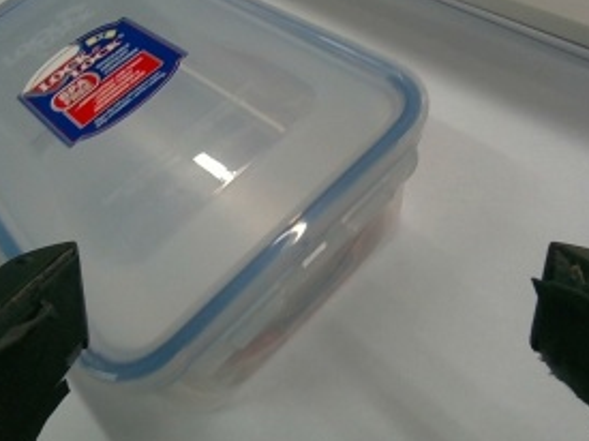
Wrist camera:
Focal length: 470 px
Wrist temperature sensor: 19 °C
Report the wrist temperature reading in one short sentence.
The wrist temperature is 19 °C.
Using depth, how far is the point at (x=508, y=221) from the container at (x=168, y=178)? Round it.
5 inches.
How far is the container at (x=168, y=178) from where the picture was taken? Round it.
6 inches.
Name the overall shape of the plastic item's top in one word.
Rectangular
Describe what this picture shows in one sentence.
A clear plastic food container with a blue-edged lid and a blue and red label sits on a white surface, with dark gripper fingers at both sides of the view.
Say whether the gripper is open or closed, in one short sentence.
The gripper is open.
